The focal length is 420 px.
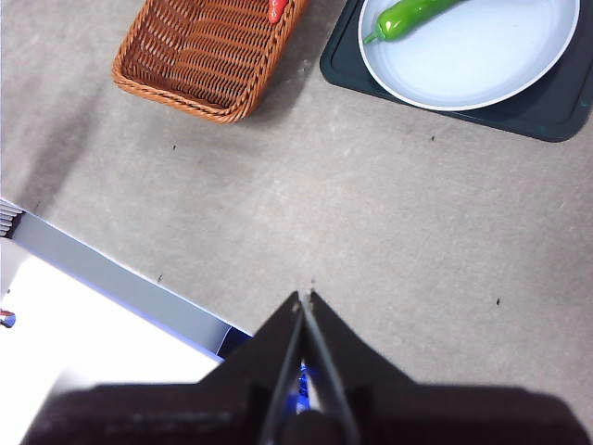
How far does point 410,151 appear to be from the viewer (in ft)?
1.37

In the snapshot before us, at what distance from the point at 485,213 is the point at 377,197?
99 mm

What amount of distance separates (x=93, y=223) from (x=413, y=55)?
0.42 m

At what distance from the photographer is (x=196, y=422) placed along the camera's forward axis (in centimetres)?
5.3

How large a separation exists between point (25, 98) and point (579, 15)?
69.9cm

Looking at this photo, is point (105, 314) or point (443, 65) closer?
point (443, 65)

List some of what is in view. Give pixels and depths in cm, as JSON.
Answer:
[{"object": "pepper", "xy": [412, 17], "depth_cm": 42.0}]

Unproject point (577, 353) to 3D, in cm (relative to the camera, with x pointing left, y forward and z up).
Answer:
(-22.1, 33.8, -10.7)

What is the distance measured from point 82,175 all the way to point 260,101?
0.26 m

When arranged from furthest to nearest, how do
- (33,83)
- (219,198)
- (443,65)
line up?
1. (33,83)
2. (219,198)
3. (443,65)

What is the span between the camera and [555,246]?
36.0cm

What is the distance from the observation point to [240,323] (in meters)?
0.43

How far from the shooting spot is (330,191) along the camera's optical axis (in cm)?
43.5

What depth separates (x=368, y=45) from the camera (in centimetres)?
43.6

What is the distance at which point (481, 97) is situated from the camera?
15.54 inches

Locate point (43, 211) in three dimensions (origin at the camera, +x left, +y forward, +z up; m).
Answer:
(0.339, 0.546, 0.012)

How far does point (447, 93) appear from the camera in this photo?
0.41 meters

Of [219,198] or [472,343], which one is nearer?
[472,343]
